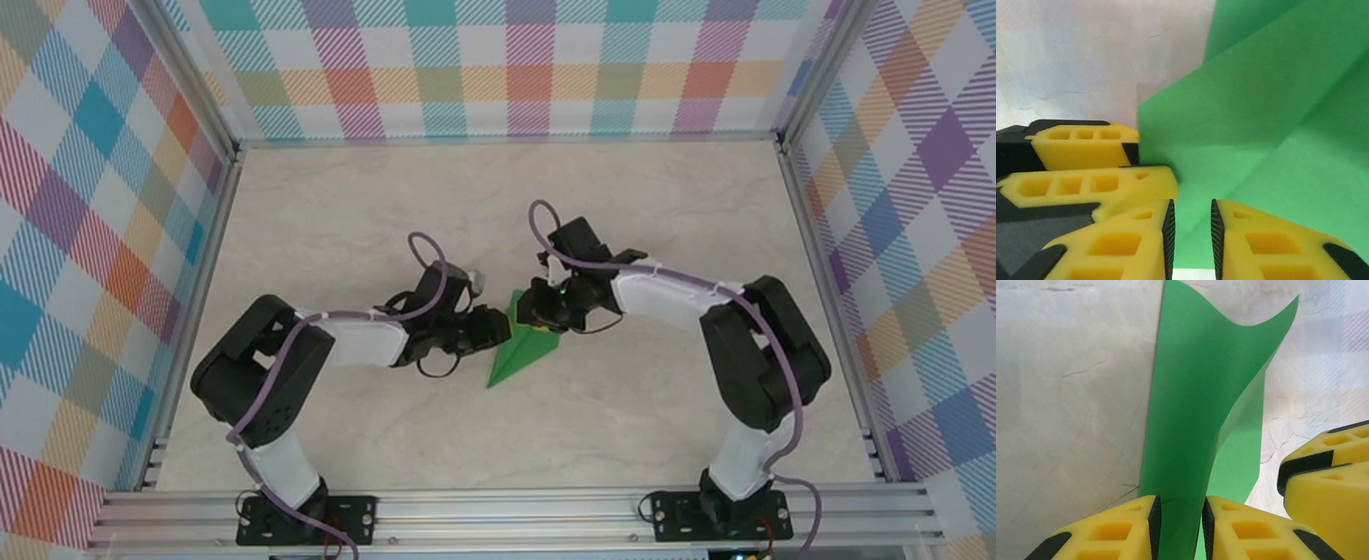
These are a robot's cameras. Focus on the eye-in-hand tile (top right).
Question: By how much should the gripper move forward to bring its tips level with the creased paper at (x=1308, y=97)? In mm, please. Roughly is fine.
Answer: 27 mm.

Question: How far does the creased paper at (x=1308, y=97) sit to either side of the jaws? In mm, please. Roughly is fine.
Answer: 42 mm right.

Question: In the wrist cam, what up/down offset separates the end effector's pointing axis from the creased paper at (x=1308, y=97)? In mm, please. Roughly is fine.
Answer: 29 mm up.

